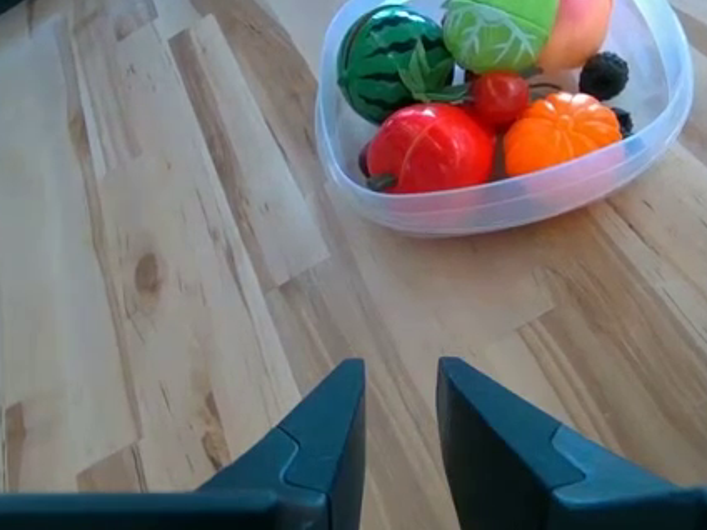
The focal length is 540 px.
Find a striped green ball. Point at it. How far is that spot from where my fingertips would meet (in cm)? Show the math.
Where the fingertips would meet: at (405, 382), depth ≈ 10.9 cm
Striped green ball: at (381, 39), depth ≈ 28.2 cm
Ahead = object depth - fingertip depth = 28.2 - 10.9 = 17.3 cm
Right of the fingertips ≈ 0.4 cm
Down from the fingertips ≈ -15.0 cm
Distance = √(ahead² + right² + down²) = √(17.3² + 0.4² + (-15.0)²) = 22.9 cm
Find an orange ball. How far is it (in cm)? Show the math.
Position in the image: (566, 127)
Edge pixels: (505, 146), (611, 110)
Size in pixels = √((611 - 505)² + (146 - 110)²) = 112 px
Real size ≈ 5.1 cm
Distance from the camera = focal length · real size / size in pixels = 540 · 5.1 / 112 = 24.6 cm
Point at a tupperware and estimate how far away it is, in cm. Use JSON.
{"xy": [521, 200], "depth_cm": 25.0}
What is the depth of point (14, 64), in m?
0.544
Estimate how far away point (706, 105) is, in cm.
27.2
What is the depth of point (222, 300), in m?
0.312
